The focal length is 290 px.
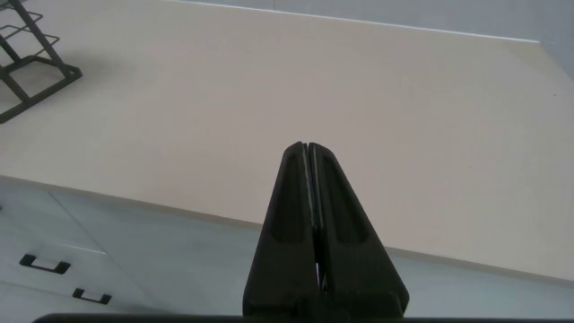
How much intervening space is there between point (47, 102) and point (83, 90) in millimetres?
55

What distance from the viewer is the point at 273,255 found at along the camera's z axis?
0.072 meters

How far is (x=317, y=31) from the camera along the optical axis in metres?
0.680

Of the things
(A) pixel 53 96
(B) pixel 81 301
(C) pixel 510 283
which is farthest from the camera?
(B) pixel 81 301

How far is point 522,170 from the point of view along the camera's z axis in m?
0.413

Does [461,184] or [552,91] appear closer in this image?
[461,184]

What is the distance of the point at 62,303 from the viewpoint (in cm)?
100.6

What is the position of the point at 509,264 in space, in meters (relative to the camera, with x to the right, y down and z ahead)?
(0.250, 0.114, 0.323)

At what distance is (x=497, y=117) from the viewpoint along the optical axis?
49.0 centimetres

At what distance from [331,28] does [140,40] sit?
42.7 cm

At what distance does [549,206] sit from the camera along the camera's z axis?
37.3cm

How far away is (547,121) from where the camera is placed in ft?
1.591

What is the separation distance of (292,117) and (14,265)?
881 millimetres

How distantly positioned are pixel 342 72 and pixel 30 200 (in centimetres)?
55.7

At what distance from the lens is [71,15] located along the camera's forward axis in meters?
0.673

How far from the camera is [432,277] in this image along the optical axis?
0.365 metres

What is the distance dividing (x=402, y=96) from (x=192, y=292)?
0.622 meters

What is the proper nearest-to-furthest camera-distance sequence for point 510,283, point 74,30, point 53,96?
point 510,283
point 53,96
point 74,30

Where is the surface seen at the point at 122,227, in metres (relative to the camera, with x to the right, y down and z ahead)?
(-0.250, 0.102, 0.453)

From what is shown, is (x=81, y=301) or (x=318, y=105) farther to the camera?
(x=81, y=301)

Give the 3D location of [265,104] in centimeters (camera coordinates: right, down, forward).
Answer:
(-3.1, -9.5, 49.2)

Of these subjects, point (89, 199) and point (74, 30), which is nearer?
point (89, 199)

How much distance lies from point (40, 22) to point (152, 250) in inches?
22.36
